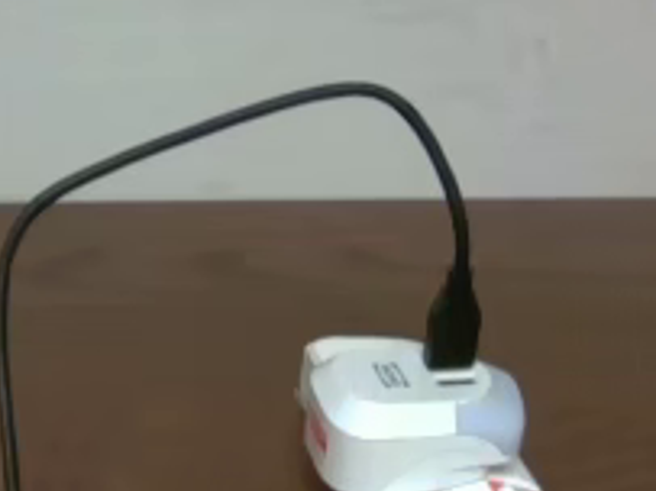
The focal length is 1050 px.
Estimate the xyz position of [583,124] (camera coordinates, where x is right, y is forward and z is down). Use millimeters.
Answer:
(147, 673, -70)

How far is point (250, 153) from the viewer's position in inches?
24.71

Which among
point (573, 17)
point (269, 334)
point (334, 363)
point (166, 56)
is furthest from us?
point (573, 17)

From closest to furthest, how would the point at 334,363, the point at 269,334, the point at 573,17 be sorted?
the point at 334,363 → the point at 269,334 → the point at 573,17

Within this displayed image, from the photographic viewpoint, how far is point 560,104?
66.4 centimetres

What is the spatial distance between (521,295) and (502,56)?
0.538 feet

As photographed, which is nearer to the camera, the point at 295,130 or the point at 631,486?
the point at 631,486

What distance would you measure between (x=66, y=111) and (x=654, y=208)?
0.346 metres

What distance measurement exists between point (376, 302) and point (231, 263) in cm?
7.9

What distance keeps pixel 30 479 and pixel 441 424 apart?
0.149 m

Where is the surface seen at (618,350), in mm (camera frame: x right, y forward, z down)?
(128, 502, 49)

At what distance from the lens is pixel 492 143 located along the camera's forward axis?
0.665 meters

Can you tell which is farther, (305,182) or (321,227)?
(305,182)

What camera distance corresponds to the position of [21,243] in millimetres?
544

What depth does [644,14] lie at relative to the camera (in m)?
0.652

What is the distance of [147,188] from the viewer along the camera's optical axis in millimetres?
620

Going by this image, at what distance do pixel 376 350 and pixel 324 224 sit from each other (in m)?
0.214

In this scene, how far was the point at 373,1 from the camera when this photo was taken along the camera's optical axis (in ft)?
1.997

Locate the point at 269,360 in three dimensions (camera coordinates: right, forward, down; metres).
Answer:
(-0.026, 0.465, 0.051)

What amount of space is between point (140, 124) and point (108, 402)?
22.9 cm

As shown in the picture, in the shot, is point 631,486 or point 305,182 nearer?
point 631,486

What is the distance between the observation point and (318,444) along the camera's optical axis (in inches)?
14.45

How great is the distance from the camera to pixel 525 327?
0.513 metres
